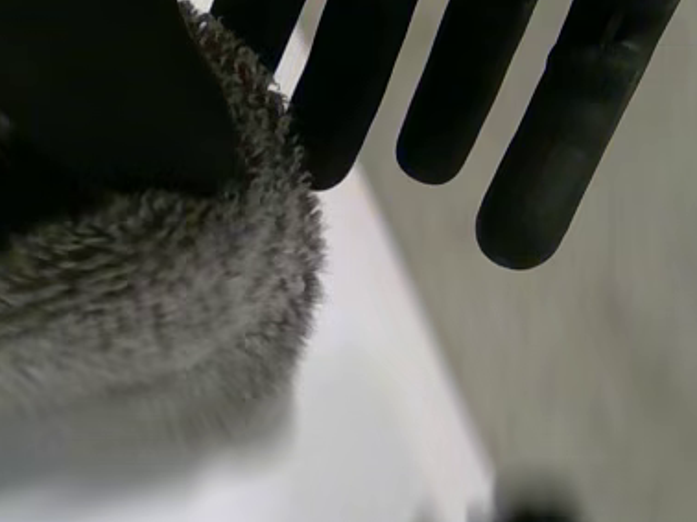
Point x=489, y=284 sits 67.0 cm from the camera.
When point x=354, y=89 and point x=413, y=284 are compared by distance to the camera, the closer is point x=354, y=89.
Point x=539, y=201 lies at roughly 12.1 cm from the camera.
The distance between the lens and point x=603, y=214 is 63.4 cm.
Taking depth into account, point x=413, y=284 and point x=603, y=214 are 17.9 cm apart.
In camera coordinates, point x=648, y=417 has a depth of 63.0 cm.
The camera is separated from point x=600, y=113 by 11.8 cm.
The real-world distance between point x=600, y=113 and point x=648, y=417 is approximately 57.5 cm.
